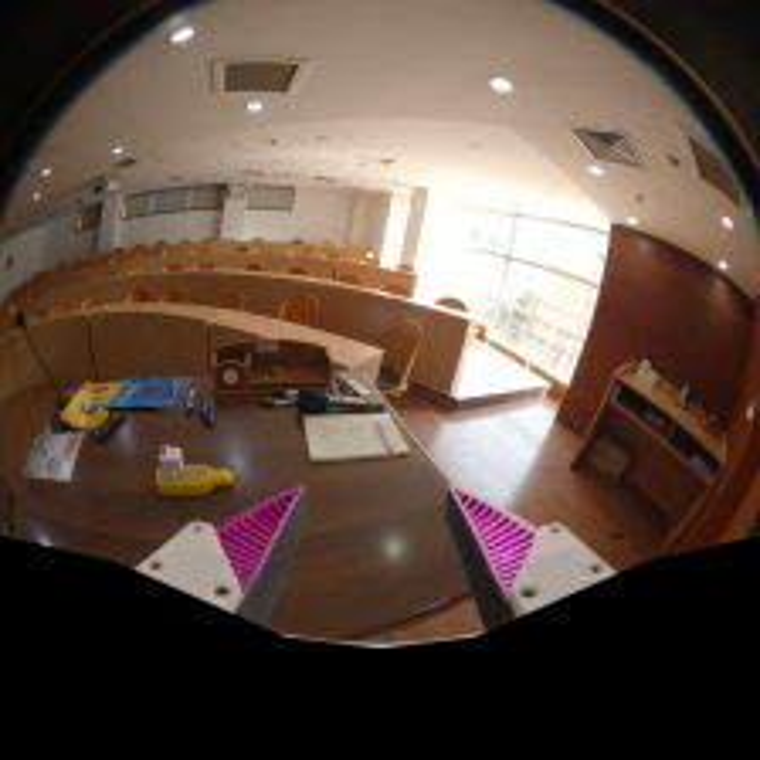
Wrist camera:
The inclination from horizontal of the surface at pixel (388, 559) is 0°.
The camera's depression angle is 26°.
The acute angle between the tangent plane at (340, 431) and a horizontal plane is 1°.
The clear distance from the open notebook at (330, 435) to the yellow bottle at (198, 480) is 20 cm.
